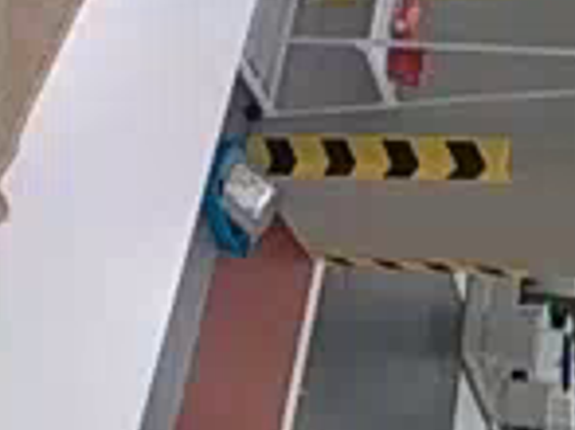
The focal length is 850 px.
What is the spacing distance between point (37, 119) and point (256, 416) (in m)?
2.549

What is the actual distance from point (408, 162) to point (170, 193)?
195.7 cm

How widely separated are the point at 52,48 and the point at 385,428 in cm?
443.9

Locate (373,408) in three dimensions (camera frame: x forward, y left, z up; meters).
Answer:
(4.407, -0.432, -0.999)

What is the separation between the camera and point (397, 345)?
4777mm

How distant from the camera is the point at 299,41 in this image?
8.068ft

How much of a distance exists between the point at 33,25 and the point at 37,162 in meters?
0.075

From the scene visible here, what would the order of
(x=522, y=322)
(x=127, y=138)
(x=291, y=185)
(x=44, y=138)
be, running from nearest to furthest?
1. (x=44, y=138)
2. (x=127, y=138)
3. (x=291, y=185)
4. (x=522, y=322)

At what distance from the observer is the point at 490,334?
7.129 metres

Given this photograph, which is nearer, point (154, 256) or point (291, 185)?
point (154, 256)

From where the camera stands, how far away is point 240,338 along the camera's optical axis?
9.005ft

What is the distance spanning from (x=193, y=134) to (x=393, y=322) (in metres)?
4.146

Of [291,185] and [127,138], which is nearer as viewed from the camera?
[127,138]

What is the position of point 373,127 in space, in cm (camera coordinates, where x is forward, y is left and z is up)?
(255.8, -24.9, 26.1)

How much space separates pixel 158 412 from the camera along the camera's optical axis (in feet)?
7.319

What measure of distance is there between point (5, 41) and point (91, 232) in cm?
13.6

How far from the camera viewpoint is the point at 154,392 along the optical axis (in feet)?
7.244

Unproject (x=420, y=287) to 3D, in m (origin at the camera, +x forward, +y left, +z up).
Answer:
(5.298, -0.804, -0.447)

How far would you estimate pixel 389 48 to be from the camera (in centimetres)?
238.7

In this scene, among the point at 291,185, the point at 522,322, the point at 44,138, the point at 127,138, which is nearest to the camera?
the point at 44,138

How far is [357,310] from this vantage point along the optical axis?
4.002 meters

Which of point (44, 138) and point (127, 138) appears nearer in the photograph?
point (44, 138)

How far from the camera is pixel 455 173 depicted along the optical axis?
8.076 ft
